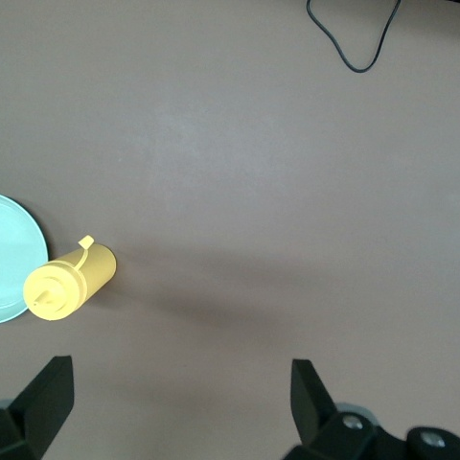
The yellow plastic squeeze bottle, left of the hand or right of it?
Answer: left
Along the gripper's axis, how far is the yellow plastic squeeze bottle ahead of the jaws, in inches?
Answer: approx. 8.9 inches
